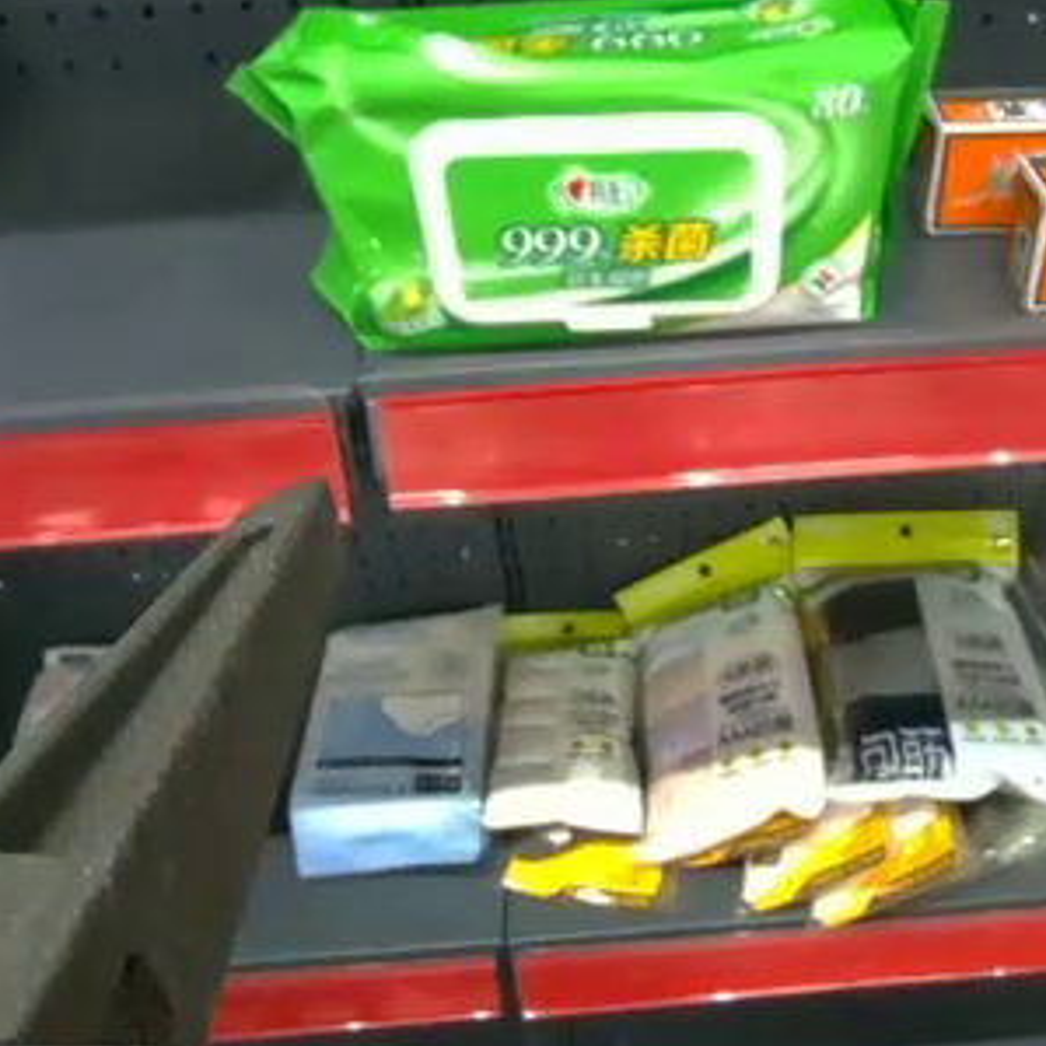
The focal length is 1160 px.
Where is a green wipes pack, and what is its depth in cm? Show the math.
Location: (606, 162)
Endpoints: (316, 185), (906, 144)
Size in pixels = √((906 − 316)² + (185 − 144)²) = 591 px
True size ≈ 18.4 cm
Distance = focal length × true size ÷ size in pixels = 1160 × 18.4 ÷ 591 = 36.1 cm
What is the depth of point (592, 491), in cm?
40.5
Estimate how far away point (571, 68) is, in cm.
33.8
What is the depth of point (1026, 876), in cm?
69.5
